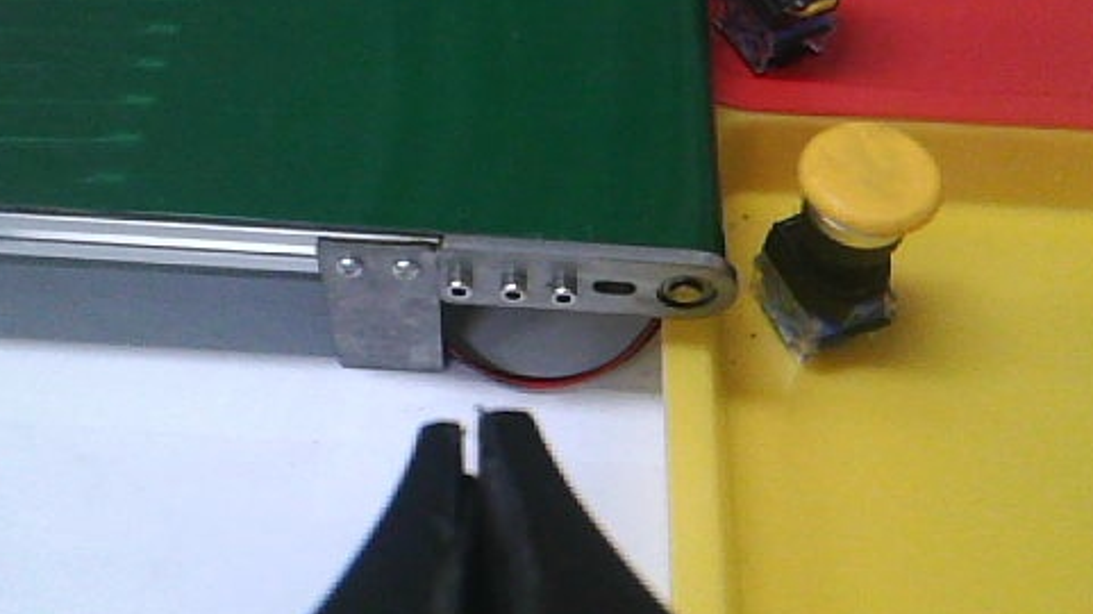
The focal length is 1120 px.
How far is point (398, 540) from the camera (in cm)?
8.9
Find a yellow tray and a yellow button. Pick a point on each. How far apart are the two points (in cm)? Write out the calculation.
Yellow tray: pixel (939, 519), depth ≈ 32.6 cm
Yellow button: pixel (869, 180), depth ≈ 30.4 cm
Gap in the image plane ≈ 10.1 cm
Depth gap = 32.6 − 30.4 = 2.2 cm
Straight-line distance = √(gap in the image plane² + depth gap²) = √(10.1² + 2.2²) = 10.3 cm
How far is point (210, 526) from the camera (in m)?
0.33
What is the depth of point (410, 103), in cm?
33.0
